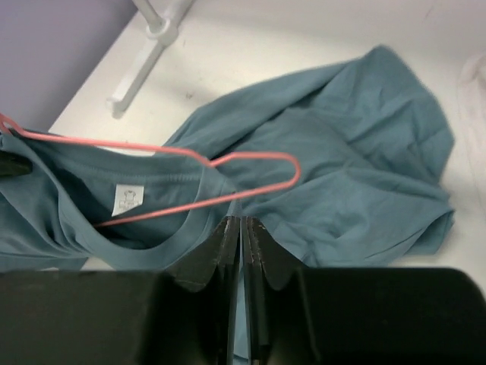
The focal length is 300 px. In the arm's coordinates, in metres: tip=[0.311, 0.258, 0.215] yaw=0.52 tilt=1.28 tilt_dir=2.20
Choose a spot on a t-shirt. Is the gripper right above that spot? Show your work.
T-shirt: at (367, 132)
Where the gripper would land: (310, 271)
Gap right in the image: about 0.084 m
Gap up in the image: about 0.156 m
Image right, in the arm's axes = (cos(yaw), sin(yaw)) = (cos(0.52), sin(0.52)) = (0.868, 0.497)
Image up, in the arm's axes = (-sin(yaw), cos(yaw)) = (-0.497, 0.868)
Move = gap right * image right + gap up * image up = 0.084 * (0.868, 0.497) + 0.156 * (-0.497, 0.868) = (-0.005, 0.177) m
New position = tip + move = (0.311, 0.258) + (-0.005, 0.177) = (0.306, 0.435) m
Distance to move = sqrt((-0.005)^2 + 0.177^2) = 0.177 m
Lined up (within 0.02 m)? 0.177 >= 0.02, so no
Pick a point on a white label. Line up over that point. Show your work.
White label: at (129, 195)
Where the gripper would land: (310, 271)
Gap right in the image: about -0.136 m
Gap up in the image: about 0.057 m
Image right, in the arm's axes = (cos(yaw), sin(yaw)) = (cos(0.52), sin(0.52)) = (0.868, 0.497)
Image up, in the arm's axes = (-sin(yaw), cos(yaw)) = (-0.497, 0.868)
Move = gap right * image right + gap up * image up = -0.136 * (0.868, 0.497) + 0.057 * (-0.497, 0.868) = (-0.146, -0.018) m
New position = tip + move = (0.311, 0.258) + (-0.146, -0.018) = (0.165, 0.240) m
Distance to move = sqrt((-0.146)^2 + (-0.018)^2) = 0.147 m
Lined up already (within 0.02 m)? 0.147 >= 0.02, so no
